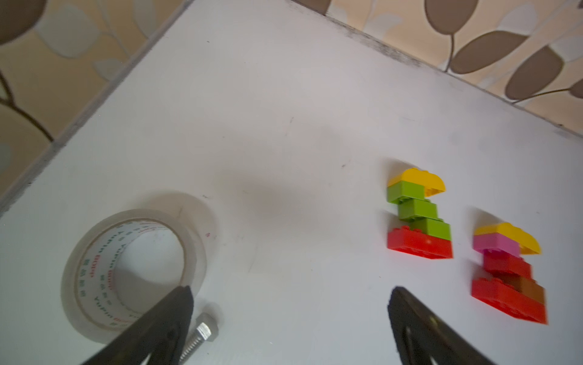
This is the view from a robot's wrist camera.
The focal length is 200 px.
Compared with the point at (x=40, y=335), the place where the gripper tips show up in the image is higher.
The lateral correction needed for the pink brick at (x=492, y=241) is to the right.
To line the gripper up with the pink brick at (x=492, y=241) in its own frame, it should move 260mm to the right and 93mm down.
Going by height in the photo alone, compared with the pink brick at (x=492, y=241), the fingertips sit lower.
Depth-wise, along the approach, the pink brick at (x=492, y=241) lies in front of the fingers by 138mm.
